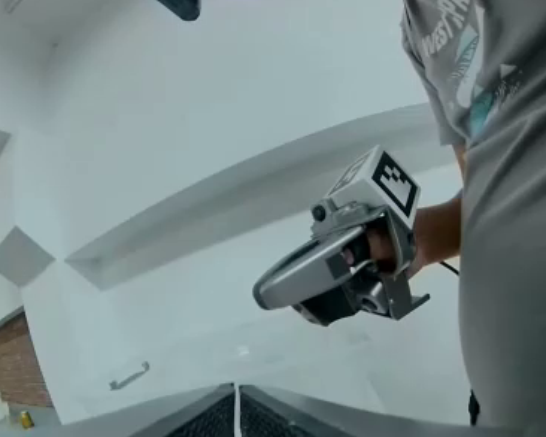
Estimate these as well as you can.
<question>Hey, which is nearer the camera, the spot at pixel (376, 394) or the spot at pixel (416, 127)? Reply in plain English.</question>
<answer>Looks like the spot at pixel (376, 394).</answer>
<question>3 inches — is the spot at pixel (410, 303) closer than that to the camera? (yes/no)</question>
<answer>no</answer>
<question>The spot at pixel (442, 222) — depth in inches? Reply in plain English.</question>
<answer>Roughly 9.2 inches.</answer>
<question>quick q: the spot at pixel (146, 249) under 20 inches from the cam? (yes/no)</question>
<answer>no</answer>
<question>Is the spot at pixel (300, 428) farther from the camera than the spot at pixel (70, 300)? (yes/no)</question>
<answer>no</answer>
